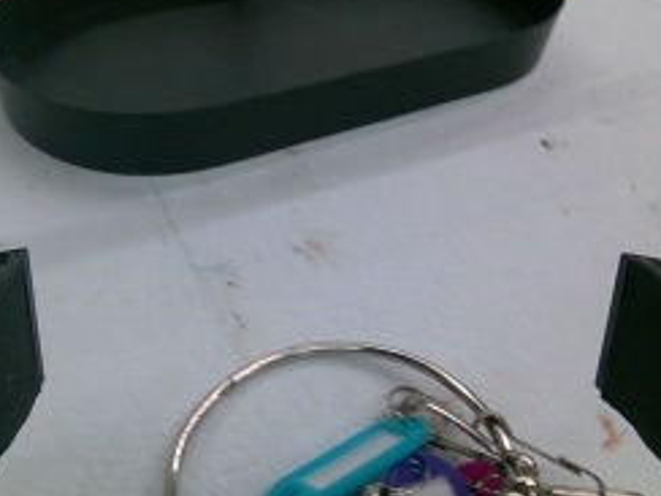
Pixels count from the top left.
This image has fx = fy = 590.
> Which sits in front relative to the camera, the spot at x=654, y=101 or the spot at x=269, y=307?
The spot at x=269, y=307.
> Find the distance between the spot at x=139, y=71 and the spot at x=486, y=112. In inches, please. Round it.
About 7 in.
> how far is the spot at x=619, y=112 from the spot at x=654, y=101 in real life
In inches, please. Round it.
About 1 in.
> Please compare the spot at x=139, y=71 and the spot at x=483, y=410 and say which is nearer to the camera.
The spot at x=483, y=410.
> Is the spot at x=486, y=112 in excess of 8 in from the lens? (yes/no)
Yes.
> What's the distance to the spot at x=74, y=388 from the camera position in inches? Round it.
About 7 in.
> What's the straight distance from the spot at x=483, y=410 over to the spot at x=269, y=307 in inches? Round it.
About 3 in.
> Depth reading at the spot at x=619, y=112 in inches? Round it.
About 12 in.
